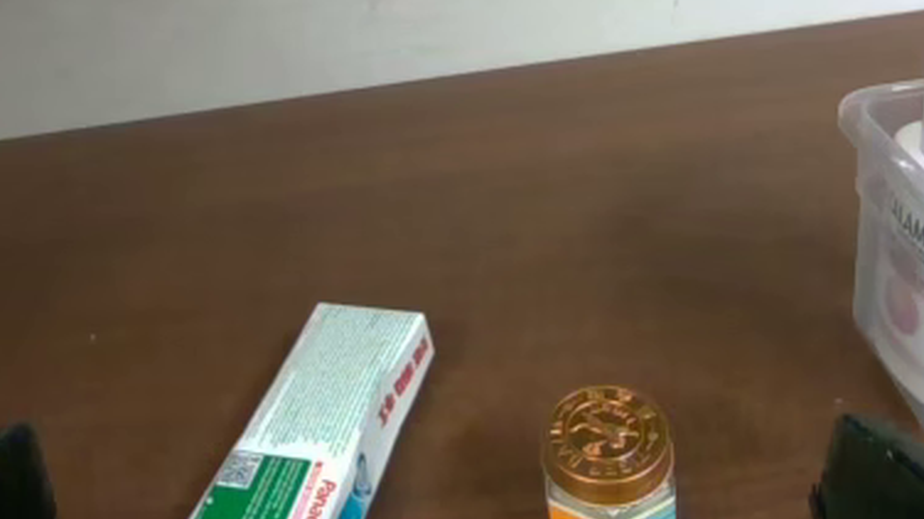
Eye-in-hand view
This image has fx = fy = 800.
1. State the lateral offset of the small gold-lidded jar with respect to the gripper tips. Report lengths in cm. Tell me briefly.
Close to 4.9 cm to the right.
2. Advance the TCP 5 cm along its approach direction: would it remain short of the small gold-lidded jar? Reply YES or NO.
YES
